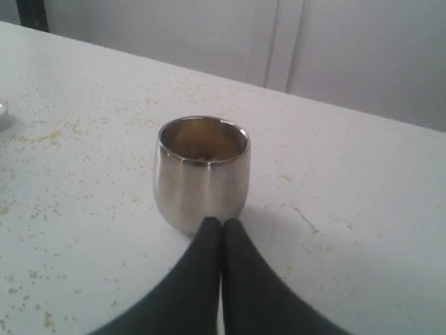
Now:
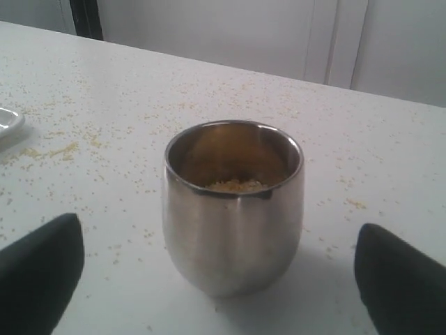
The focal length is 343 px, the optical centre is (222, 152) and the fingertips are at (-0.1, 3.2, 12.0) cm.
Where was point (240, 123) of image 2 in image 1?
[208, 118]
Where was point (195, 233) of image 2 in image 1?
[180, 189]
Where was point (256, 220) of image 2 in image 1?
[220, 180]
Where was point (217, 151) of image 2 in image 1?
[192, 137]
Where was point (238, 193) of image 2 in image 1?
[208, 163]
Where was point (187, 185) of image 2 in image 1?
[175, 157]
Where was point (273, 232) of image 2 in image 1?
[230, 188]
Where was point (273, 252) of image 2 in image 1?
[230, 202]
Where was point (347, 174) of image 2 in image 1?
[280, 157]
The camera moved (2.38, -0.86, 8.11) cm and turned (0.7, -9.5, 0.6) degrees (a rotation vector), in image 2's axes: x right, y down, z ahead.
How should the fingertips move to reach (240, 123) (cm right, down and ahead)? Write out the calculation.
In image 1: (208, 118)
Lens distortion: small
Without the rotation = (208, 118) rotated by (-0.7, 9.5, -0.6) degrees = (265, 122)
Parallax in x = 265 − 240 = 25 px
Pixels from centre = 265 − 222 = 43 px
Depth = (focal length × move right − pixels from centre × move ahead) ÷ parallax = (343 × 2.38 − 43 × 8.11) ÷ 25 = (816.34 − 348.73) ÷ 25 = 467.61 ÷ 25 = 18.7 cm
Right of the camera = (x − centre x) × depth ÷ focal length = (240 − 222) × 18.7 ÷ 343 = 1.0 cm
Down from the camera = (y − centre y) × depth ÷ focal length = (123 − 152) × 18.7 ÷ 343 = -1.6 cm
From the fingertips = (right, down, depth) − fingertips = (1.0, -1.6, 18.7) − (-0.1, 3.2, 12.0) = (1.1, -4.8, 6.7) cm
Is that point where the fingertips would close? no
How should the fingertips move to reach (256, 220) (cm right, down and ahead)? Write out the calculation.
In image 1: (220, 180)
Lens distortion: small
Without the rotation = (220, 180) rotated by (-0.7, 9.5, -0.6) degrees = (278, 184)
Parallax in y = 184 − 220 = -36 px
Pixels from centre = 184 − 152 = 32 px
Depth = (focal length × move down − pixels from centre × move ahead) ÷ parallax = (343 × (-0.86) − 32 × 8.11) ÷ (-36) = (-294.98 − 259.52) ÷ (-36) = -554.5 ÷ (-36) = 15.4 cm
Right of the camera = (x − centre x) × depth ÷ focal length = (256 − 222) × 15.4 ÷ 343 = 1.5 cm
Down from the camera = (y − centre y) × depth ÷ focal length = (220 − 152) × 15.4 ÷ 343 = 3.1 cm
From the fingertips = (right, down, depth) − fingertips = (1.5, 3.1, 15.4) − (-0.1, 3.2, 12.0) = (1.6, -0.1, 3.4) cm
Is that point where the fingertips would close? no
